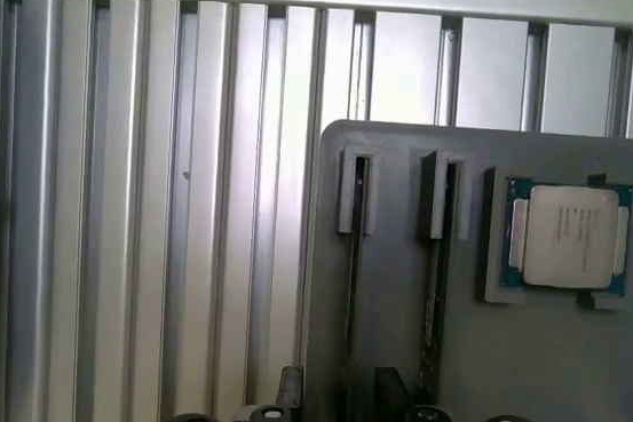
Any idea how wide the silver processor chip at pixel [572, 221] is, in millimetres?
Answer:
38 millimetres wide.
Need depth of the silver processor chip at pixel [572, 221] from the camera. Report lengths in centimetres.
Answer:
That's 18.6 centimetres.
